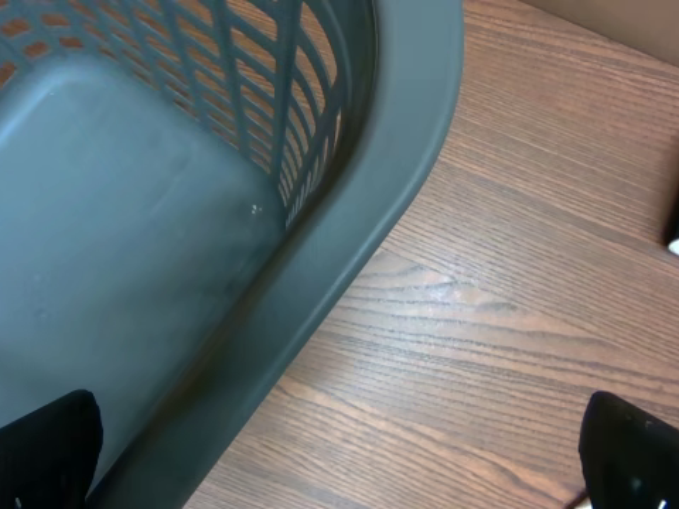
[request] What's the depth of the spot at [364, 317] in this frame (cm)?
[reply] Approximately 37.4 cm.
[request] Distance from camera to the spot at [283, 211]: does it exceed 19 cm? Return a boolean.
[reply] True
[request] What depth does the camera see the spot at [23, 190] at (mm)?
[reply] Somewhere near 333 mm.
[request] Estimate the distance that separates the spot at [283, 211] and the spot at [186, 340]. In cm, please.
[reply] The distance is about 12.0 cm.
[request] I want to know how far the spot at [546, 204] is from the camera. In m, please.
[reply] 0.395 m, roughly.
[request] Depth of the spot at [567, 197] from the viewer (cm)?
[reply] It's about 39.7 cm away.
